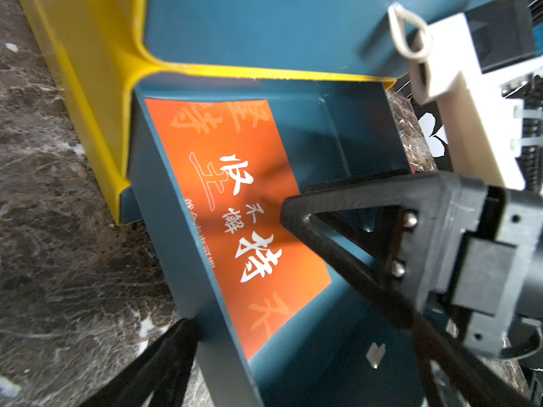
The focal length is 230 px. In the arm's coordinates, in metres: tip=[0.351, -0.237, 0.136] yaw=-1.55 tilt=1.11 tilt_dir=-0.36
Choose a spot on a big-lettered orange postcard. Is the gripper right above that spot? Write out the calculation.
Big-lettered orange postcard: at (221, 140)
Going straight down, the gripper lands at: (248, 328)
Offset right in the picture ≈ -0.039 m
Offset up in the picture ≈ 0.096 m
Picture right, in the arm's axes = (cos(yaw), sin(yaw)) = (cos(-1.55), sin(-1.55)) = (0.021, -1.000)
Picture up, in the arm's axes = (-sin(yaw), cos(yaw)) = (1.000, 0.021)
Move = offset right × picture right + offset up × picture up = -0.039 × (0.021, -1.000) + 0.096 × (1.000, 0.021) = (0.095, 0.041) m
Goal = tip + move = (0.351, -0.237) + (0.095, 0.041) = (0.446, -0.196) m
Length of the move = √(0.095² + 0.041²) = 0.103 m
Lined up (within 0.02 m)? 0.103 ≥ 0.02, so no
